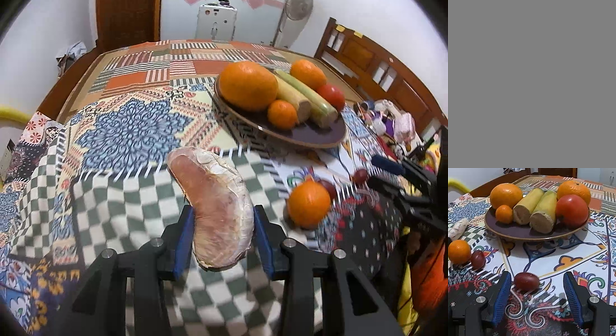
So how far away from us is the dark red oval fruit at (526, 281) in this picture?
~5.1 inches.

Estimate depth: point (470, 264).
~6.8 inches.

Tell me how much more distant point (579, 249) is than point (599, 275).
~1.4 inches.

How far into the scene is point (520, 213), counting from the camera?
~7.9 inches.

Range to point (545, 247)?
~7.3 inches.

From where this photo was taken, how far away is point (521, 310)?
~4.8 inches.

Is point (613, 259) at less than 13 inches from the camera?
Yes.

